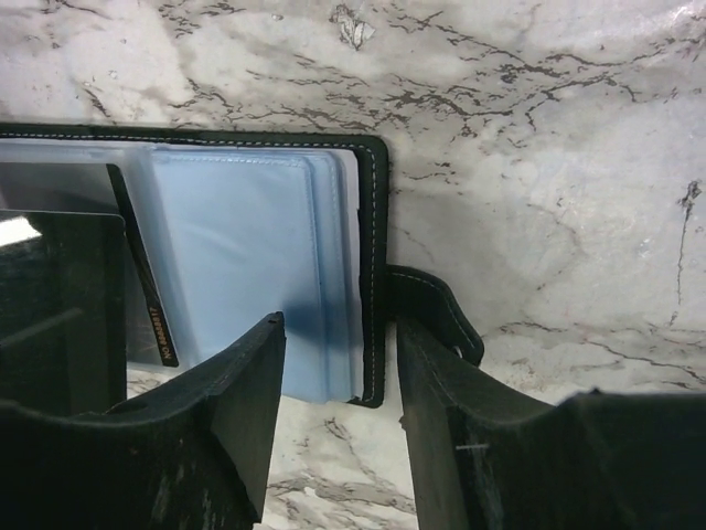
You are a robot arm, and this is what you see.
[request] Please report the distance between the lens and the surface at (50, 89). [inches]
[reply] 6
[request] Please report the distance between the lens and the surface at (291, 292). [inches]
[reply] 6
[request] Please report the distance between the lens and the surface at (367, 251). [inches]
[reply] 5
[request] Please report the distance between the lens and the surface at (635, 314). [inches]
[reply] 5
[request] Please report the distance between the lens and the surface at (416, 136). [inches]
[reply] 5
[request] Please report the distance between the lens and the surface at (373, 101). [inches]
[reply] 5
